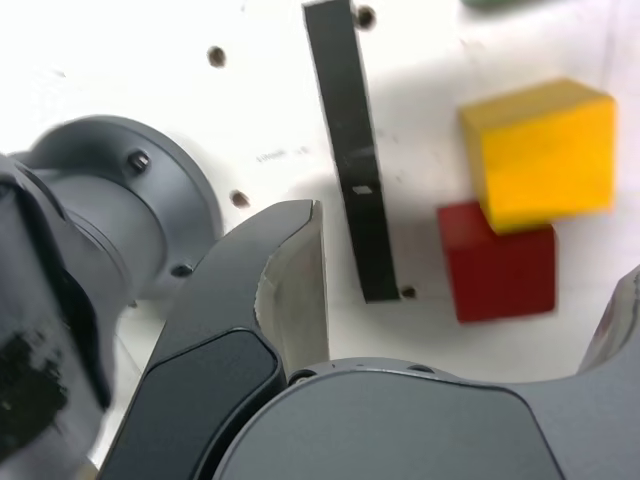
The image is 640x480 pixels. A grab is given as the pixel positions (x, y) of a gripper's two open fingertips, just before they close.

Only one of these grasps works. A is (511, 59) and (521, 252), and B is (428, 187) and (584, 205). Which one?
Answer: B

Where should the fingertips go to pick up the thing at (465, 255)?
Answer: [[414, 157], [625, 178]]

